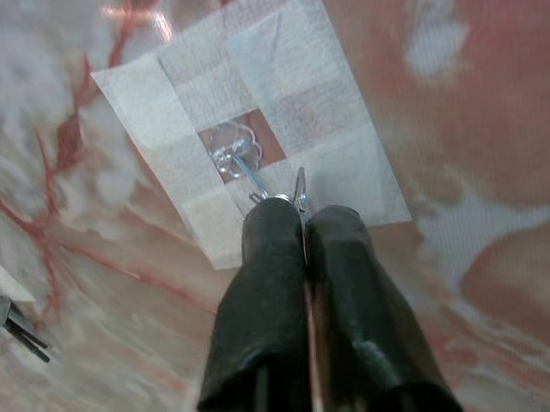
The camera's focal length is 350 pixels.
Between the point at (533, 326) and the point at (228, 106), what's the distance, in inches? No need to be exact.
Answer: 6 in.
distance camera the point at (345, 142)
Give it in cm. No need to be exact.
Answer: 12 cm.
